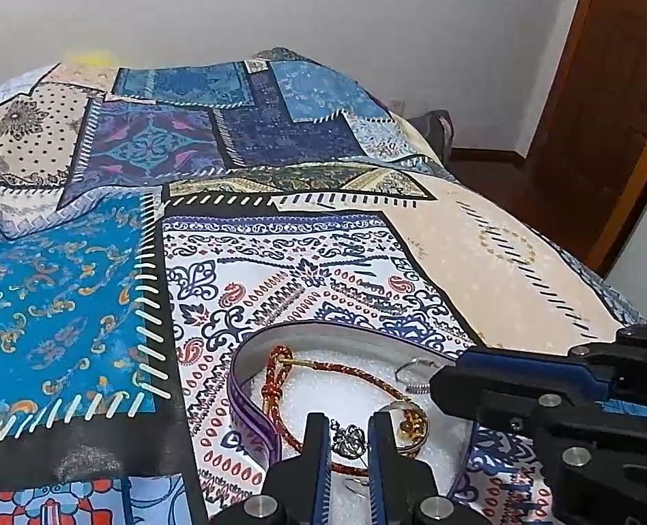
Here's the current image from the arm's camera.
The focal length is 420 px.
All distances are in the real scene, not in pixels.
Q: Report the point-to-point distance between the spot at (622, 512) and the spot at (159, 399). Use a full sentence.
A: The distance separating the spot at (622, 512) and the spot at (159, 399) is roughly 18.2 cm.
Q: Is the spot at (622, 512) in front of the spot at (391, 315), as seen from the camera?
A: Yes
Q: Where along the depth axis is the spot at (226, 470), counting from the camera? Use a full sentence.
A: The z-distance from the camera to the spot at (226, 470) is 15.2 cm.
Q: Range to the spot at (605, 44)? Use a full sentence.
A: Along the camera's viewing axis, the spot at (605, 44) is 141.9 cm out.
